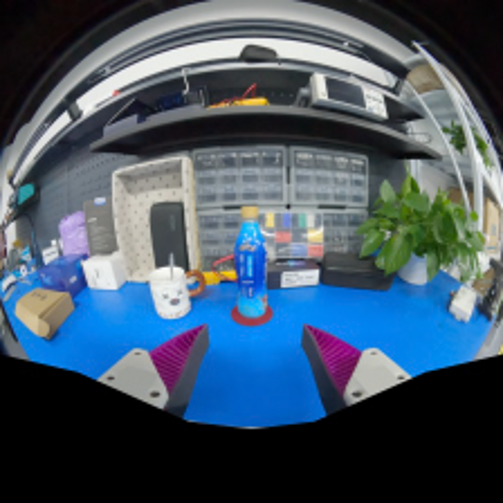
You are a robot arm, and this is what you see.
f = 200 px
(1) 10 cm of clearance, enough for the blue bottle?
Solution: yes
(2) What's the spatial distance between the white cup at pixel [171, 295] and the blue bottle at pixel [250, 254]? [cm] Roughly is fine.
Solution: 18 cm
